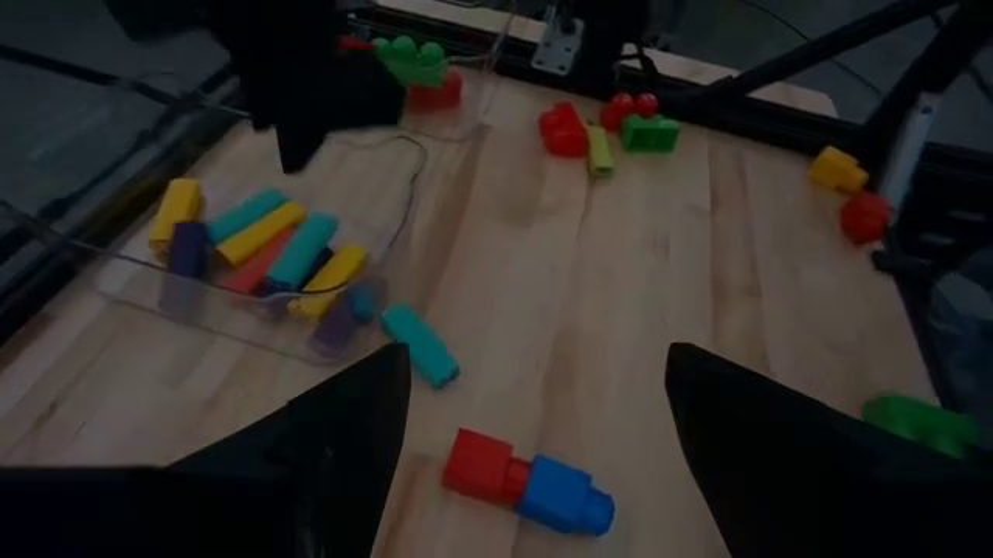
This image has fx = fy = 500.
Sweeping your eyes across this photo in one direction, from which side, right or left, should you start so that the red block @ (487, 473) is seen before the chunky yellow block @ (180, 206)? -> right
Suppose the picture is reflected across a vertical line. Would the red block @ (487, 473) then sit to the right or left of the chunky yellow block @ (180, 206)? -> left
